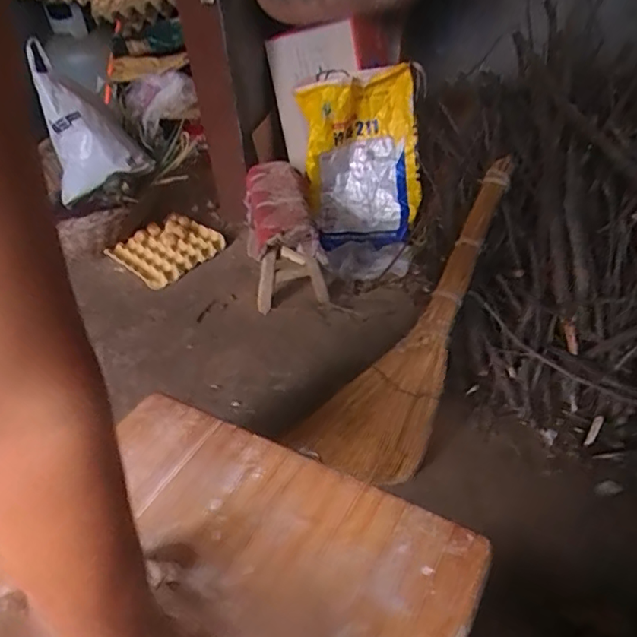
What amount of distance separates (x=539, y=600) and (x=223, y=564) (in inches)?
29.00

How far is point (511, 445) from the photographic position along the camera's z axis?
1.18m

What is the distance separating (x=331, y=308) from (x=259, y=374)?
302mm

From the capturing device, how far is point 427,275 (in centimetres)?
151.1

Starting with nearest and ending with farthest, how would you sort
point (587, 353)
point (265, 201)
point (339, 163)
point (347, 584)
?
point (347, 584) → point (587, 353) → point (265, 201) → point (339, 163)

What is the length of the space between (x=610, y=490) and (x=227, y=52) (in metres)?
1.41

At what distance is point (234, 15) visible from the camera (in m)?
1.46

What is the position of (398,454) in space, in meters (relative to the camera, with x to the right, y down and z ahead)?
(0.164, 0.278, 1.105)

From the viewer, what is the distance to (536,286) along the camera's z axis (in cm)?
120.2

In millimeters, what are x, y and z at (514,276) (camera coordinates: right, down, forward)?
(446, -96, 1230)

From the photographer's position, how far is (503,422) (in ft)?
3.99

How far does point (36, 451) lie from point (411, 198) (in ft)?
4.74

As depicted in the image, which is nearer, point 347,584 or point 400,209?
point 347,584

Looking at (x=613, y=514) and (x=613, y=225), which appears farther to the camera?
(x=613, y=225)

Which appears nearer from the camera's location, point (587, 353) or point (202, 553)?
point (202, 553)

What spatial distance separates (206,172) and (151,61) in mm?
383

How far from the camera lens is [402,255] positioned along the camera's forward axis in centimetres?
157.7

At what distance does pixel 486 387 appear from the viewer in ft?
4.12

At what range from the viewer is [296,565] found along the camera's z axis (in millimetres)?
481

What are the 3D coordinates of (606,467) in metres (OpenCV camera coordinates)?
(0.579, 0.300, 1.083)

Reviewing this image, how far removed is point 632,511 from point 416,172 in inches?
39.17

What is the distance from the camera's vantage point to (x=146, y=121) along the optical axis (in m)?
1.73

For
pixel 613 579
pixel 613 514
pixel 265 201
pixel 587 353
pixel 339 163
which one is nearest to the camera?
pixel 613 579
